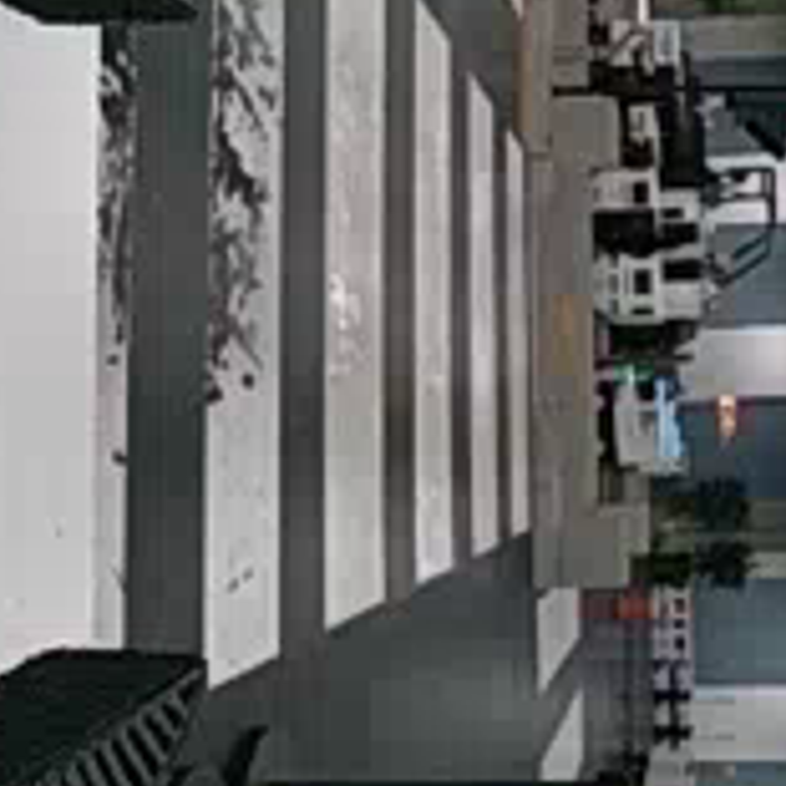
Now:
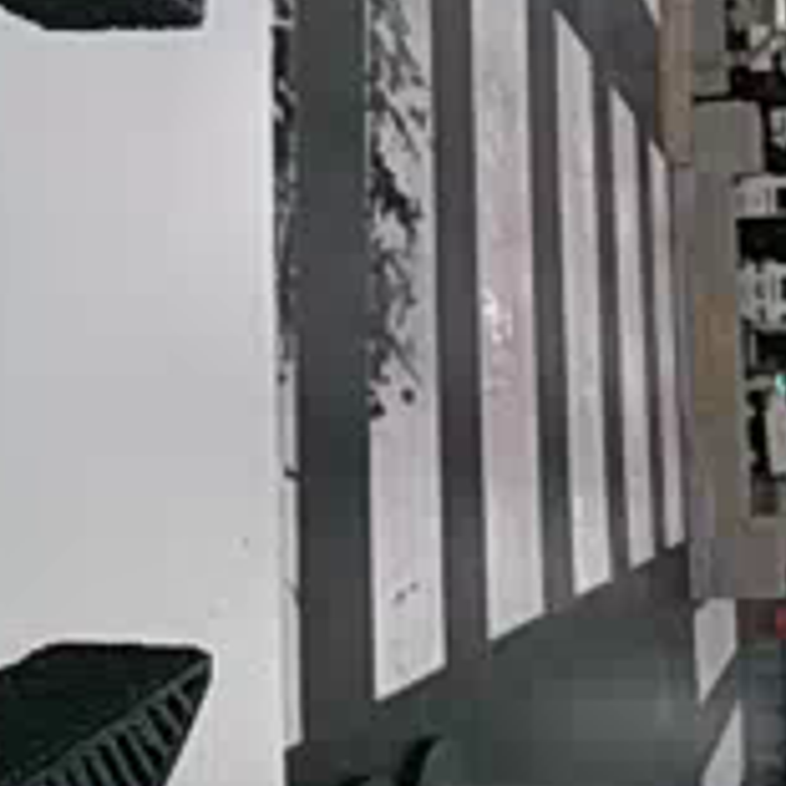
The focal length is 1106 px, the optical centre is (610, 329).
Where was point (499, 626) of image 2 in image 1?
[336, 614]
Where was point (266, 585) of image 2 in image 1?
[87, 573]
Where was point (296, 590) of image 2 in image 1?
[122, 578]
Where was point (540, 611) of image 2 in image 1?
[379, 599]
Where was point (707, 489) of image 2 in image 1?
[554, 478]
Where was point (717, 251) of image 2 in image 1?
[572, 243]
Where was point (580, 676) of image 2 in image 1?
[419, 665]
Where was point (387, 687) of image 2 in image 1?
[218, 676]
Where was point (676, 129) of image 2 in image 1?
[534, 120]
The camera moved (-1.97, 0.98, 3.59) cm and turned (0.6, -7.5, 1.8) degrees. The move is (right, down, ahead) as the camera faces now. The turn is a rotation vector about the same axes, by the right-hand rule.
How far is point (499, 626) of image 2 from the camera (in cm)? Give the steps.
In image 1: (336, 614)
Lens distortion: small
Corrected for the turn = (336, 614) rotated by (-0.6, 7.5, -1.8) degrees = (494, 626)
Parallax in x = 494 − 499 = -5 px, too small to triangulate
Depth by eye ≈ 319.3 cm
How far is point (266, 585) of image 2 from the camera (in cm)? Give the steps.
In image 1: (87, 573)
Lens distortion: small
Corrected for the turn = (87, 573) rotated by (-0.6, 7.5, -1.8) degrees = (261, 586)
Parallax in x = 261 − 266 = -5 px, too small to triangulate
Depth by eye ≈ 60.2 cm
